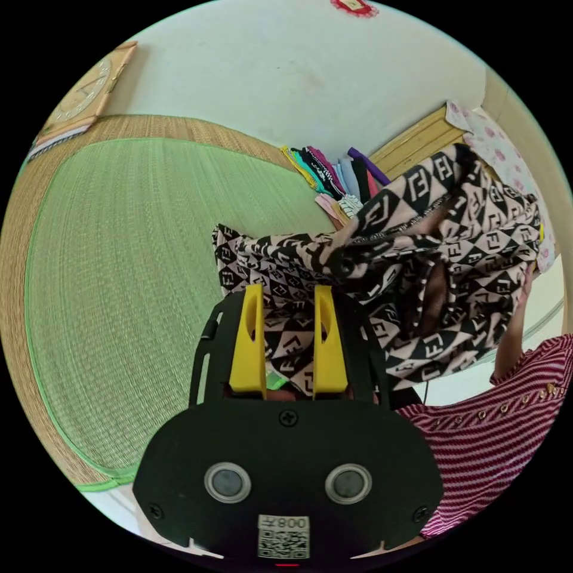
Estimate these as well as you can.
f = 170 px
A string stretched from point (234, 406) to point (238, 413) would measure 0.003 meters.
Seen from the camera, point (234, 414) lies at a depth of 0.047 meters.
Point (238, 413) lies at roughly 0.048 meters from the camera.
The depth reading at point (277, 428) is 0.044 meters.
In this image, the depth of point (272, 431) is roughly 0.044 meters.
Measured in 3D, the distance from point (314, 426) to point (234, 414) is 0.028 meters.
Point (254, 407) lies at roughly 0.050 meters from the camera.
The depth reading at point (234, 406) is 0.050 meters.
